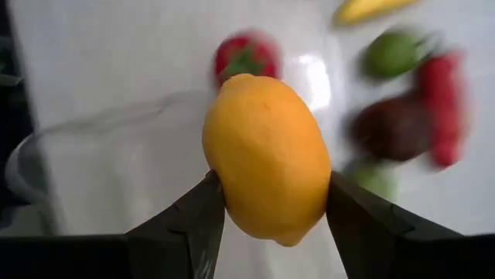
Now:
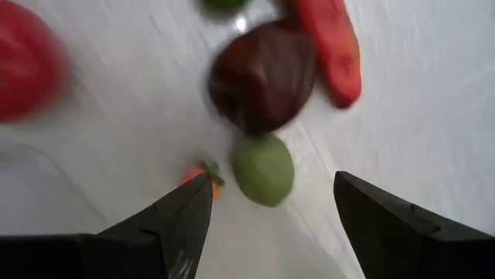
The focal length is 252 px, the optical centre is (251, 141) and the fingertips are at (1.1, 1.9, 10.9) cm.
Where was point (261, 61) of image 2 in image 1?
[397, 127]
